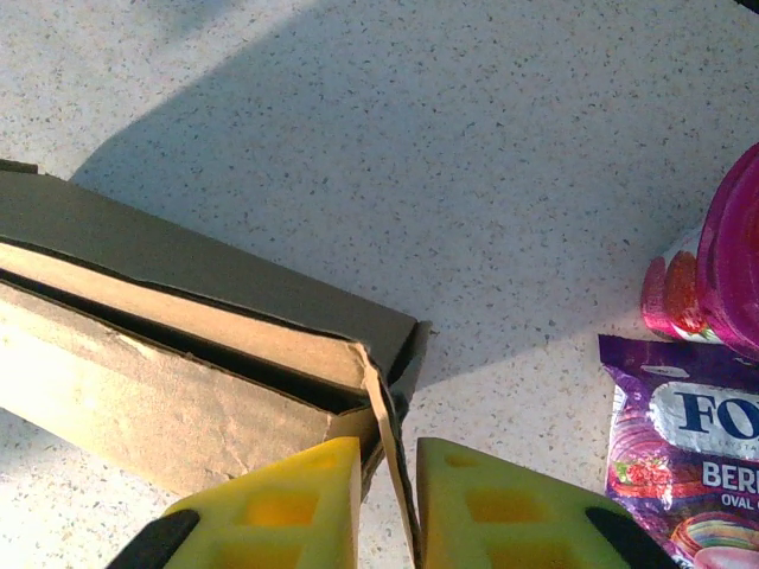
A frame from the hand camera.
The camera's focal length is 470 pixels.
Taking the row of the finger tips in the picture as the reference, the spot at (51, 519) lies below it.
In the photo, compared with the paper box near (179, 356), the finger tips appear lower.
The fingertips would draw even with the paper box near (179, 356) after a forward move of 0.021 meters.
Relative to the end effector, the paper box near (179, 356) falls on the left.
